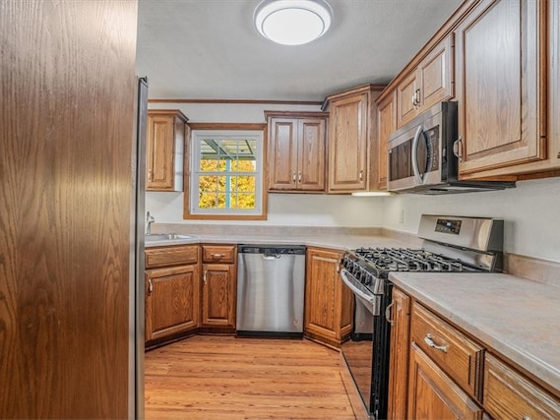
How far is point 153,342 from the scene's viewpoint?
2504mm

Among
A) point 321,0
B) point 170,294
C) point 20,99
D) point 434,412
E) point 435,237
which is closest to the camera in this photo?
point 20,99

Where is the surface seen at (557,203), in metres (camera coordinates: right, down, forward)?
(1.12, -0.03, 1.28)

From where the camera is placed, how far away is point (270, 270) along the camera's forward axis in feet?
8.96

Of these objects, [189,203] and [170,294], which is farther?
[189,203]

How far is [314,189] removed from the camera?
10.0 ft

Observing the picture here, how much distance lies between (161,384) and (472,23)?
103 inches

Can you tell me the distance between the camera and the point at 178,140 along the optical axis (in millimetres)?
3131

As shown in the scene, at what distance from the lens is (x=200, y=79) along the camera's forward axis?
277 centimetres

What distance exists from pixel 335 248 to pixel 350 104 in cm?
129

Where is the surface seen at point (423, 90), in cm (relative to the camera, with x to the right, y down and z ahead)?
(82, -68, 181)

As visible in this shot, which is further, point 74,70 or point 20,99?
point 74,70

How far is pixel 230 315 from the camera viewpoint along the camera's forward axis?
276cm

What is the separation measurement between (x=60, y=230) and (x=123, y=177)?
28cm

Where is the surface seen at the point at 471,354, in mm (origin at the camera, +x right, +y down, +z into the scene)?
(533, 402, 876)

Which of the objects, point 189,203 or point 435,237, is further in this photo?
point 189,203

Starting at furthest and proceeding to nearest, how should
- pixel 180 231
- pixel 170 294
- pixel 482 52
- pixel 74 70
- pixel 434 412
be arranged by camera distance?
pixel 180 231 → pixel 170 294 → pixel 482 52 → pixel 434 412 → pixel 74 70

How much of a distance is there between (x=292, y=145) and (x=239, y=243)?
3.58 ft

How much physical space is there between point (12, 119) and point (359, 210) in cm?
311

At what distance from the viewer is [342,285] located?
91.5 inches

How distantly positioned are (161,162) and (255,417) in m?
2.29

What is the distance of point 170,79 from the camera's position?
2.76m

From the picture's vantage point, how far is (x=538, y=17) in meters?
1.03
